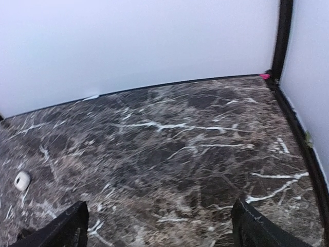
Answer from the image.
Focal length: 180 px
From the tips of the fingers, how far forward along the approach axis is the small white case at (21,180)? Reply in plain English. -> Ignoring sideways offset, the small white case at (21,180) is ahead of the fingertips along the approach axis by 7.0 in.
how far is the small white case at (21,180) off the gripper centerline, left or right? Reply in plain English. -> The lateral shift required before the jaws line up with the small white case at (21,180) is 13.7 in to the left.
